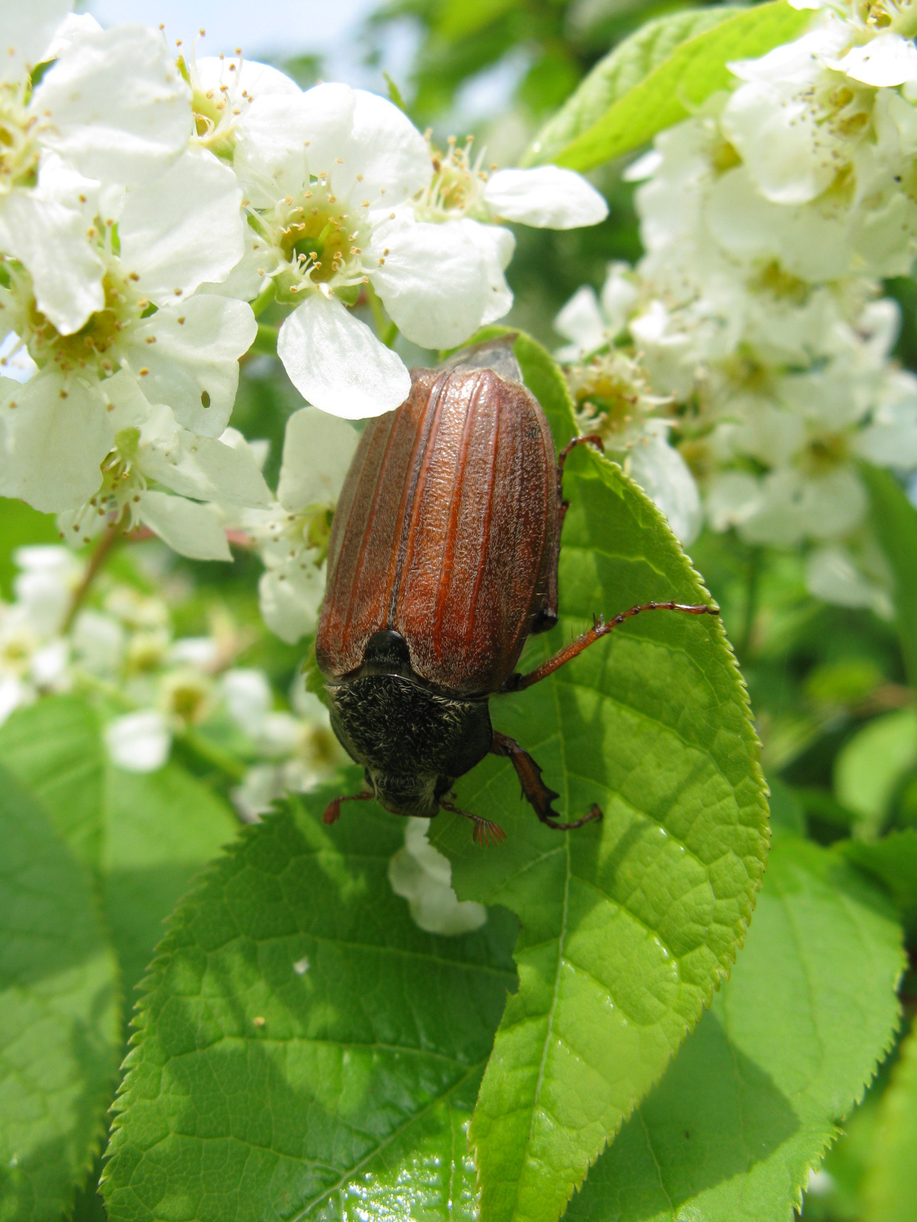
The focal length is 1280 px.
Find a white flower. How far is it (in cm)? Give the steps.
Location: (351, 241)
Endpoints: (307, 92), (397, 405)
Size in pixels = √((397 - 307)² + (405 - 92)²) = 326 px
Physical size ≈ 1.7 cm
Distance = focal length · physical size / size in pixels = 1280 · 1.7 / 326 = 6.7 cm
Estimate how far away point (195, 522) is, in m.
0.071
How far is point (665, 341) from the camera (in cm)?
8.3
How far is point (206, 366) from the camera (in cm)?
6.1
